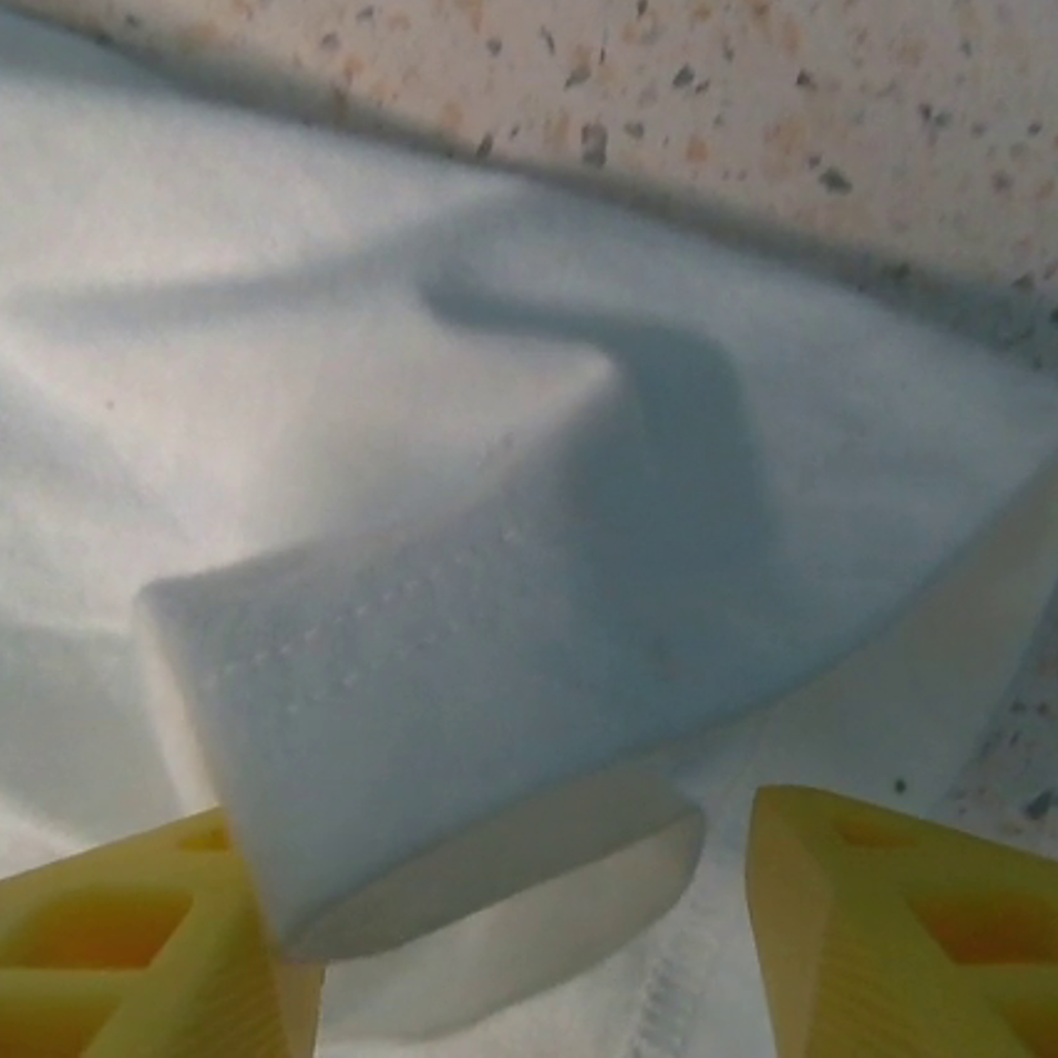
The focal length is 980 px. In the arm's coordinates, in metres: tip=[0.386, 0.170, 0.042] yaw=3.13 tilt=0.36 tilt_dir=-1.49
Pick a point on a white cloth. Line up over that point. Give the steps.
White cloth: at (448, 637)
Spot straight below the gripper: (546, 729)
Gap right in the picture ≈ -0.006 m
Gap up in the picture ≈ 0.024 m
Picture right, in the arm's axes = (cos(yaw), sin(yaw)) = (cos(3.13), sin(3.13)) = (-1.000, 0.012)
Picture up, in the arm's axes = (-sin(yaw), cos(yaw)) = (-0.012, -1.000)
Move = gap right × picture right + gap up × picture up = -0.006 × (-1.000, 0.012) + 0.024 × (-0.012, -1.000) = (0.006, -0.024) m
New position = tip + move = (0.386, 0.170) + (0.006, -0.024) = (0.392, 0.146) m
Distance to move = √(0.006² + (-0.024)²) = 0.025 m
Lined up to begin with (within 0.02 m)? 0.025 ≥ 0.02, so no
